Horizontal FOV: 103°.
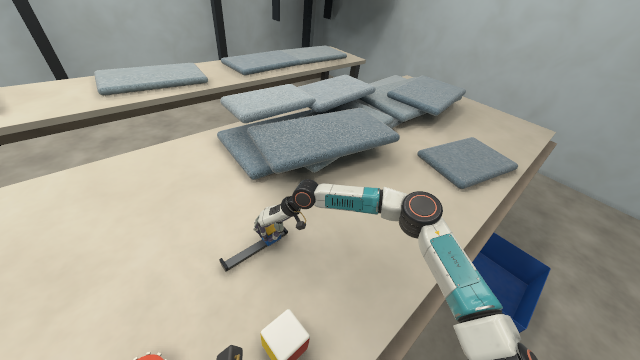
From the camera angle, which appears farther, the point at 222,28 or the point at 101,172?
the point at 222,28

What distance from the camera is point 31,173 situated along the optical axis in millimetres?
2181

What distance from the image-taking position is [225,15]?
11.856ft

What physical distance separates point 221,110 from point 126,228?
2767 mm

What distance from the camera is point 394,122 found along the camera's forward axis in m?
1.632

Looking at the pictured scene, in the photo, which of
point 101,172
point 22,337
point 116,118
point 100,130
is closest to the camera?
point 22,337

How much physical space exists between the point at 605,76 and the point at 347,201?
10.536ft

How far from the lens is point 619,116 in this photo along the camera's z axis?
239.3 cm

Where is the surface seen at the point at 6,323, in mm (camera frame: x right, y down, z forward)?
(-793, 363, 649)

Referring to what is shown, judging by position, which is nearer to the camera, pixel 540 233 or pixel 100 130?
pixel 540 233

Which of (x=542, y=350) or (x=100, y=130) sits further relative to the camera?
(x=100, y=130)

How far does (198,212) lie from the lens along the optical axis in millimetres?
979

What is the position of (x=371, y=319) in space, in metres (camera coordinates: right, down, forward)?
(0.150, 0.407, 0.748)

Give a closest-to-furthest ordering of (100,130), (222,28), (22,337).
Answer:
(22,337)
(100,130)
(222,28)

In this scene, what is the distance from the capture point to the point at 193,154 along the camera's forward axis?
1.244m

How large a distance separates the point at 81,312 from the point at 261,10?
437.1 cm

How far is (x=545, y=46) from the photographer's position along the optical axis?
2.577 metres

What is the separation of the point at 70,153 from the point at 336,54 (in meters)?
2.742

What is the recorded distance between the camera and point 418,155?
4.658ft

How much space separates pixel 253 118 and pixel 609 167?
3.498 metres

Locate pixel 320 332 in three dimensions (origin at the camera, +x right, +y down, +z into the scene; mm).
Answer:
(1, 421, 708)

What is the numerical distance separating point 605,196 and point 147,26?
5478mm

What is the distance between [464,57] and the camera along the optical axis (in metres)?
3.132
